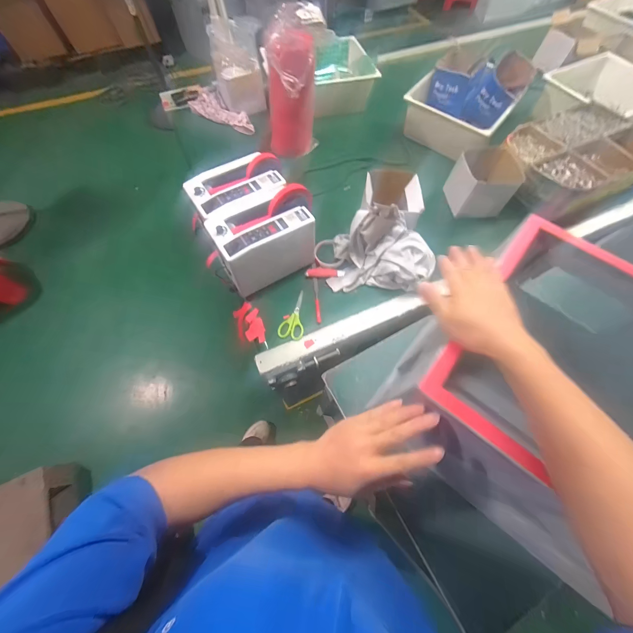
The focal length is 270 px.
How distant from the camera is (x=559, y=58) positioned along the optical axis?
1.06m

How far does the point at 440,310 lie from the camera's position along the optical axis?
28.9cm

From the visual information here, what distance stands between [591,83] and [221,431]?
7.000ft

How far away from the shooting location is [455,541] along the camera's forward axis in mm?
462

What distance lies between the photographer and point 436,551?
462 mm

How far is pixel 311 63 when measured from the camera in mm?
674

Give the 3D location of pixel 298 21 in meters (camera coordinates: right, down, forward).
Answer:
(-0.042, -0.667, 0.606)

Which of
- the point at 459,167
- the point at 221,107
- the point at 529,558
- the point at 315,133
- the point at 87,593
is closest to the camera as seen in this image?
the point at 87,593

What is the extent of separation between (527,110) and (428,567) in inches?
54.81

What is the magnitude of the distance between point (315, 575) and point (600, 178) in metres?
1.01

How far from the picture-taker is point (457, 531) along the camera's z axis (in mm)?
466

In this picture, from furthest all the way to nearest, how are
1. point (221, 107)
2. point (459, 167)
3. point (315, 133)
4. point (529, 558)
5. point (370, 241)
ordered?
point (221, 107), point (315, 133), point (459, 167), point (370, 241), point (529, 558)

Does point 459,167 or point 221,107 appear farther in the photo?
point 221,107

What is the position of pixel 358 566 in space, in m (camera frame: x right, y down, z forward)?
(0.051, 0.305, 0.327)

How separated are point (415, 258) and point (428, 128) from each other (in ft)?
1.78

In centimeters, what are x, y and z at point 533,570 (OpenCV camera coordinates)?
(34.1, 40.1, 42.2)

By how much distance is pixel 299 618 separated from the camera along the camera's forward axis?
19.0cm

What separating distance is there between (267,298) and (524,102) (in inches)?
46.10

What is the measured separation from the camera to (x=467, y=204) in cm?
73.0

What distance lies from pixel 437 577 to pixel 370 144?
1.06 metres

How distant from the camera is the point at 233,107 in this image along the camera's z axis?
923 millimetres

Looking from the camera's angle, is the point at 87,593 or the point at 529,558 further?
the point at 529,558
